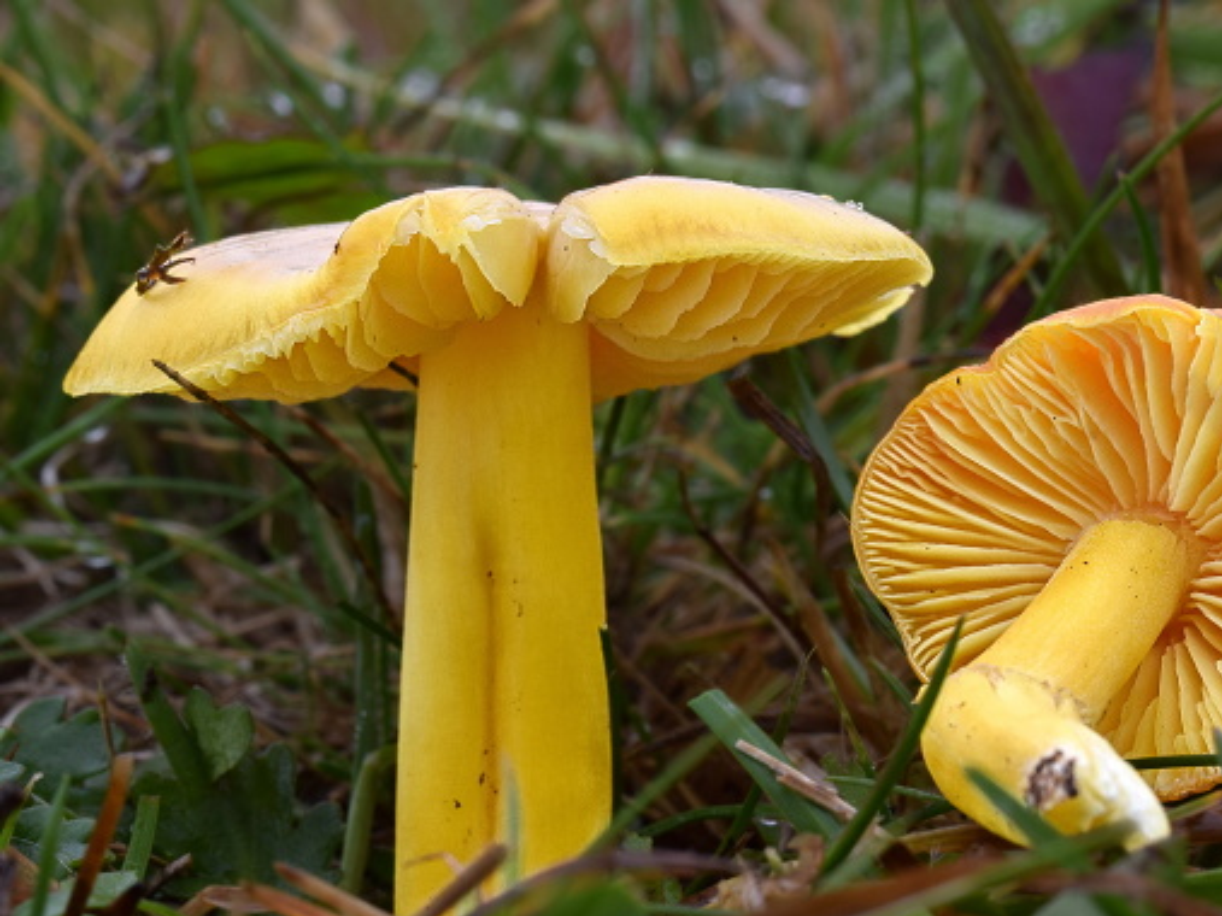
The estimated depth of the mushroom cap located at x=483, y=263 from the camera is 151 mm.
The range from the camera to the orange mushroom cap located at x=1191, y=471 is 165 mm.
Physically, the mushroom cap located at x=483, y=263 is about 60 mm in length.
